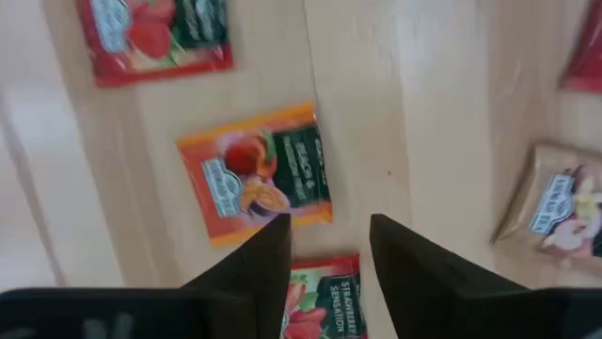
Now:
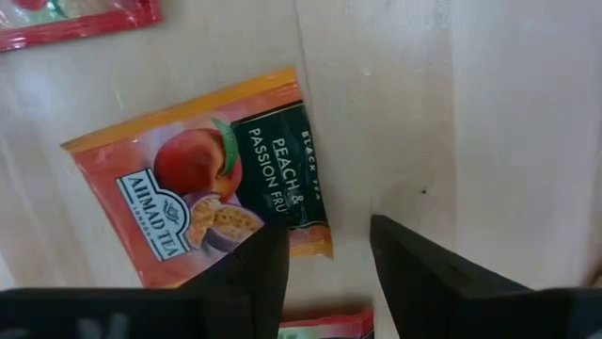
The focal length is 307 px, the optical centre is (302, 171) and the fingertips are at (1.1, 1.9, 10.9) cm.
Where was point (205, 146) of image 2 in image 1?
[255, 146]
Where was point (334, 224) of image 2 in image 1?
[333, 199]
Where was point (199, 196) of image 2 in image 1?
[249, 177]
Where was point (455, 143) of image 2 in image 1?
[407, 143]
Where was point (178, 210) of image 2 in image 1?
[235, 185]
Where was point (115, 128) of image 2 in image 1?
[203, 132]
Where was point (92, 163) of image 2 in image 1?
[187, 152]
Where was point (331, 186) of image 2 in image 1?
[333, 172]
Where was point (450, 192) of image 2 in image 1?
[405, 174]
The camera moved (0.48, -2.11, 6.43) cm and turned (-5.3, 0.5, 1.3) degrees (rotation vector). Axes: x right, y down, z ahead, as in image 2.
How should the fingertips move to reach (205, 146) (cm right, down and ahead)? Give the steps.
In image 1: (255, 146)
Lens distortion: small
Corrected for the turn = (255, 146) rotated by (5.3, -0.5, -1.3) degrees = (251, 118)
Shift in x = 251 − 205 = 46 px
Pixels from centre = 251 − 302 = -51 px
Depth = (focal length × move right − pixels from centre × move ahead) ÷ shift = (307 × 0.48 − (-51) × 6.43) ÷ 46 = (147.36 − (-327.93)) ÷ 46 = 475.29 ÷ 46 = 10.3 cm
Right of the camera = (x − centre x) × depth ÷ focal length = (205 − 302) × 10.3 ÷ 307 = -3.3 cm
Down from the camera = (y − centre y) × depth ÷ focal length = (146 − 171) × 10.3 ÷ 307 = -0.8 cm
From the fingertips = (right, down, depth) − fingertips = (-3.3, -0.8, 10.3) − (1.1, 1.9, 10.9) = (-4.4, -2.7, -0.6) cm
If I closed now, would that point be between the fingertips? no
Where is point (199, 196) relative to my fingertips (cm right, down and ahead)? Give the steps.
In image 1: (249, 177)
Lens distortion: small
Corrected for the turn = (249, 177) rotated by (5.3, -0.5, -1.3) degrees = (246, 150)
Shift in x = 246 − 199 = 47 px
Pixels from centre = 246 − 302 = -56 px
Depth = (focal length × move right − pixels from centre × move ahead) ÷ shift = (307 × 0.48 − (-56) × 6.43) ÷ 47 = (147.36 − (-360.08)) ÷ 47 = 507.44 ÷ 47 = 10.8 cm
Right of the camera = (x − centre x) × depth ÷ focal length = (199 − 302) × 10.8 ÷ 307 = -3.6 cm
Down from the camera = (y − centre y) × depth ÷ focal length = (196 − 171) × 10.8 ÷ 307 = 0.9 cm
From the fingertips = (right, down, depth) − fingertips = (-3.6, 0.9, 10.8) − (1.1, 1.9, 10.9) = (-4.7, -1.0, -0.1) cm
If I closed now, would that point be between the fingertips? maybe
